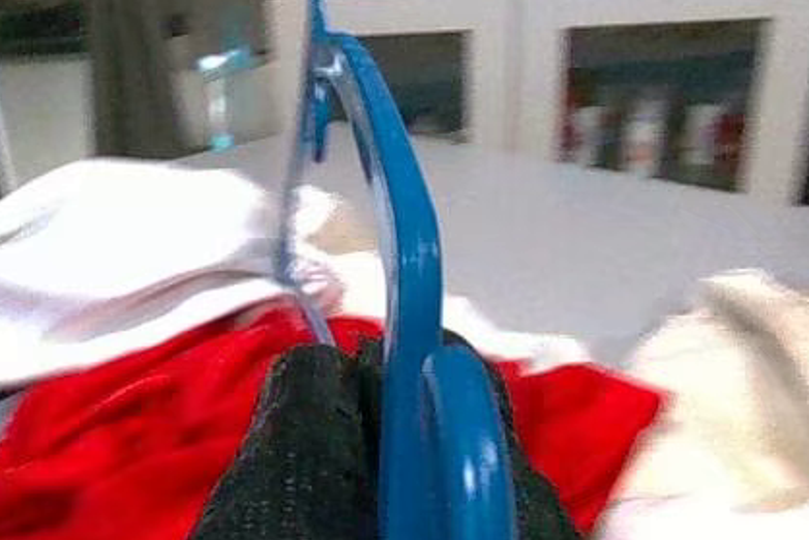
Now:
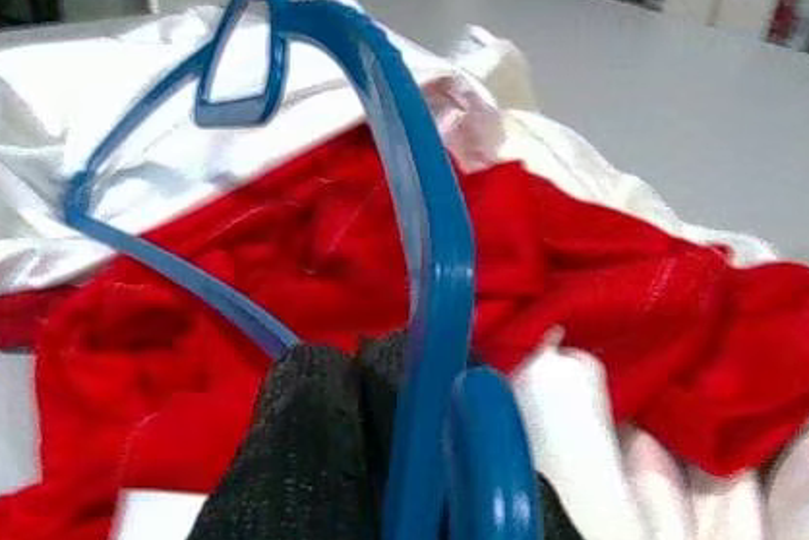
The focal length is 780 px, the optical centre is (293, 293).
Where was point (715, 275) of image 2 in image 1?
[519, 382]
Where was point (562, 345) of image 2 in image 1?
hidden
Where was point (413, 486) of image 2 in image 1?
on the gripper
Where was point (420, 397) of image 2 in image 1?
on the gripper
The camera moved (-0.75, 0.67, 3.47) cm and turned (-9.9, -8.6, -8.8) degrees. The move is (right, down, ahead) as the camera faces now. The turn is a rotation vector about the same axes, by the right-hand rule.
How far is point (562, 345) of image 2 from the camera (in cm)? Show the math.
Same point in image 1: hidden, so can't triangulate
Depth by eye ≈ 21.9 cm
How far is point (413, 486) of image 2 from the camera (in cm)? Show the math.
Same point in image 1: it moves with the camera, so can't triangulate
Depth by eye ≈ 6.5 cm
